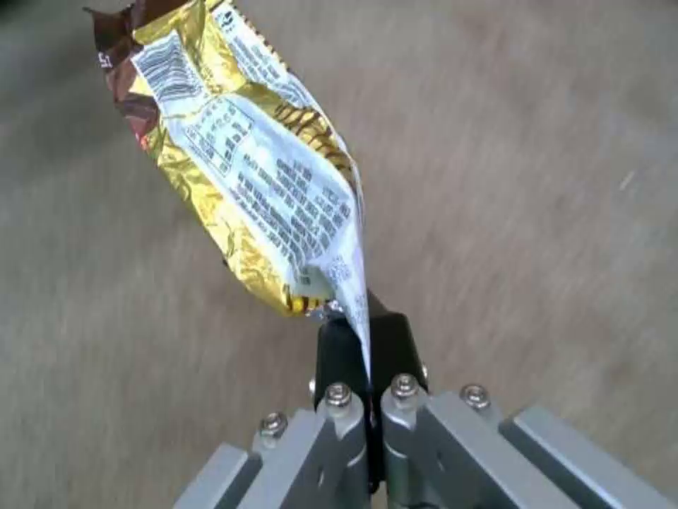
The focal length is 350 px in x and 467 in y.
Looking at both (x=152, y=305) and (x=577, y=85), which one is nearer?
(x=152, y=305)

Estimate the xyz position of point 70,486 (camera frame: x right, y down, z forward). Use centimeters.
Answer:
(-17.1, 11.3, 22.0)

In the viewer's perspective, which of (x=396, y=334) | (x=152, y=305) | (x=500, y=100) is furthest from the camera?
(x=500, y=100)

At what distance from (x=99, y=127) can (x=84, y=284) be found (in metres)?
0.158

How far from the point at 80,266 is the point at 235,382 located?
16.1 centimetres

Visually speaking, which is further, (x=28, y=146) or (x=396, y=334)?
(x=28, y=146)

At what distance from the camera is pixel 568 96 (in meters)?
0.452

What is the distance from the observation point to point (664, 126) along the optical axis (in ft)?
1.424

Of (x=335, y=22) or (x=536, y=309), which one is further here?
(x=335, y=22)

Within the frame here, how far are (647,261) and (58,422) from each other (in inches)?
19.97

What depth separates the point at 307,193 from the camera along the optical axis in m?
0.111

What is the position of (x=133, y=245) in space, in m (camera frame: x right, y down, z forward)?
(-0.181, -0.003, 0.305)

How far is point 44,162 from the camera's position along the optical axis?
345 millimetres

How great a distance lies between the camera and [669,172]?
0.395 m

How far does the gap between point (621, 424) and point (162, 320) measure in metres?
0.357

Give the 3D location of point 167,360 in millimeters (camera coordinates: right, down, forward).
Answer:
(-128, 62, 258)

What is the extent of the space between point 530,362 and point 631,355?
9.0 cm

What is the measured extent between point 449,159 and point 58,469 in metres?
0.388

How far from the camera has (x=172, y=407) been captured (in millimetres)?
244

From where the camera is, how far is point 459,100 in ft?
1.422

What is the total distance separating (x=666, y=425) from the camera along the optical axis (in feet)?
0.856

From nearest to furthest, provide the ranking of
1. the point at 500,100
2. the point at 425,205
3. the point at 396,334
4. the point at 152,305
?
the point at 396,334
the point at 152,305
the point at 425,205
the point at 500,100

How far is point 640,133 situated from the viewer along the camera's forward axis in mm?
425
